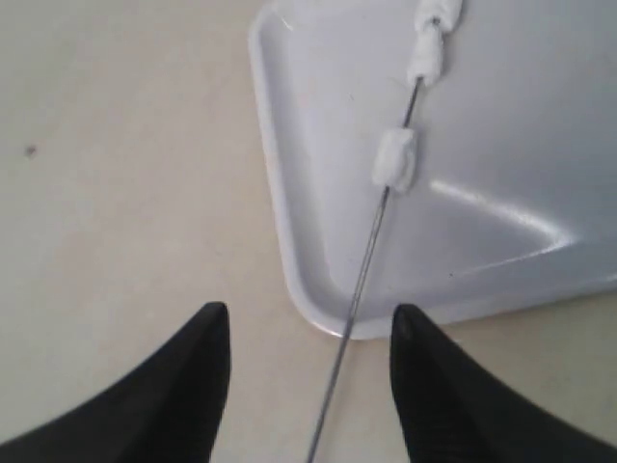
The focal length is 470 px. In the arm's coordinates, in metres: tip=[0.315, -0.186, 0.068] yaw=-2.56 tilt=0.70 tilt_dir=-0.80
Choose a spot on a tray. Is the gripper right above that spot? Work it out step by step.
Tray: at (504, 226)
Spot straight below the gripper: (341, 350)
Offset right in the image ≈ 0.070 m
Offset up in the image ≈ 0.050 m
Image right, in the arm's axes = (cos(yaw), sin(yaw)) = (cos(-2.56), sin(-2.56)) = (-0.836, -0.549)
Image up, in the arm's axes = (-sin(yaw), cos(yaw)) = (0.549, -0.836)
Move = offset right × image right + offset up × image up = 0.070 × (-0.836, -0.549) + 0.050 × (0.549, -0.836) = (-0.031, -0.080) m
Target = tip + move = (0.315, -0.186) + (-0.031, -0.080) = (0.284, -0.266) m
Length of the move = √((-0.031)² + (-0.080)²) = 0.086 m
Lined up (within 0.02 m)? 0.086 ≥ 0.02, so no
